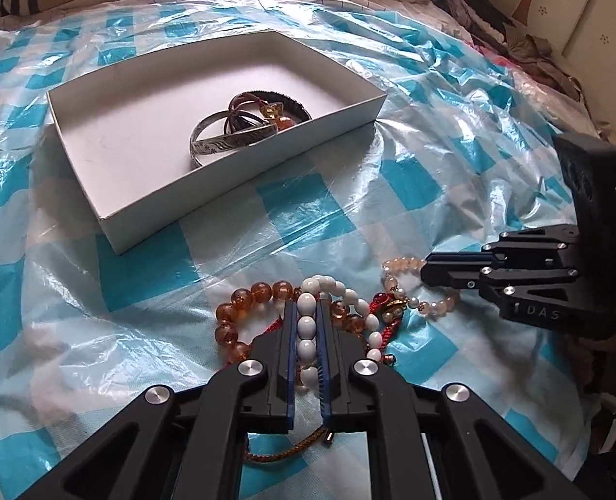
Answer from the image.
Question: Locate a white open box and estimate the distance from the camera (cm). Write "n/a" for anything that's not in the picture.
Answer: <238, 169>, 19 cm

Question: How far is it from the spot at pixel <318, 216> over to the spot at pixel <84, 389>? Give it in cm. No need to be exact.
Answer: 18

Question: Find the blue-and-white checkered plastic sheet and give the pixel. Write "n/a" for anything that's not in the picture.
Answer: <400, 188>

Question: Guess how far the spot at pixel <89, 223> is from the lens. Give it in cm. No need to be exact.
Answer: 15

